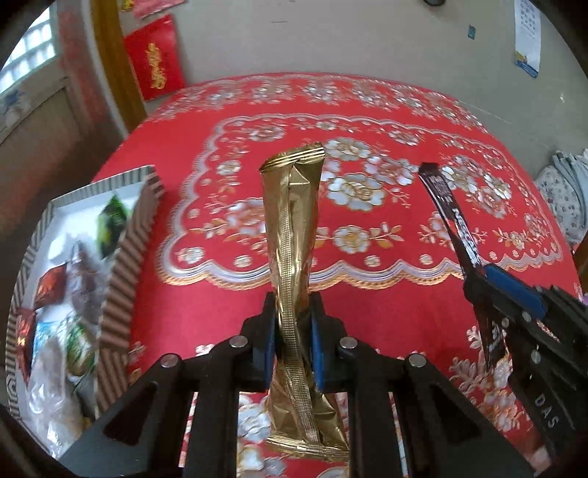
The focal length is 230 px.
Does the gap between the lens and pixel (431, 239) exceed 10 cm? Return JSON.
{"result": true}
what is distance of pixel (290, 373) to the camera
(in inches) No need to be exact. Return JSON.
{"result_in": 4}
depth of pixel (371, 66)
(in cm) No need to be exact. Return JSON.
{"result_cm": 45}
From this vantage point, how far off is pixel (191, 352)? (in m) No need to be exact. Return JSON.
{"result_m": 0.13}
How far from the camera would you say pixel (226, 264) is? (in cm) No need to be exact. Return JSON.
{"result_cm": 17}
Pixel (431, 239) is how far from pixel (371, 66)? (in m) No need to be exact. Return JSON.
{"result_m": 0.55}
